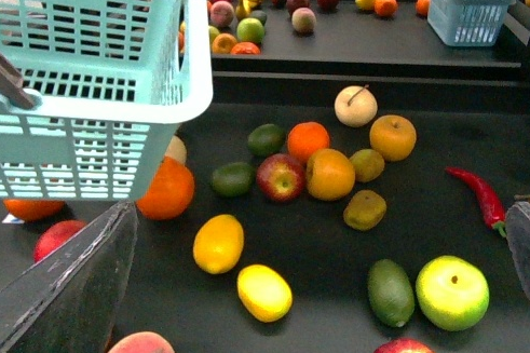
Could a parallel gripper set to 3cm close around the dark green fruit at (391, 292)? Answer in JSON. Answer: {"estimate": false}
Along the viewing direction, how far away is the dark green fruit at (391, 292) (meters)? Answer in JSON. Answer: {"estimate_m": 0.524}
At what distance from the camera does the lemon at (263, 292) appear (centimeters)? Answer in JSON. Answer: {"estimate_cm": 53.0}
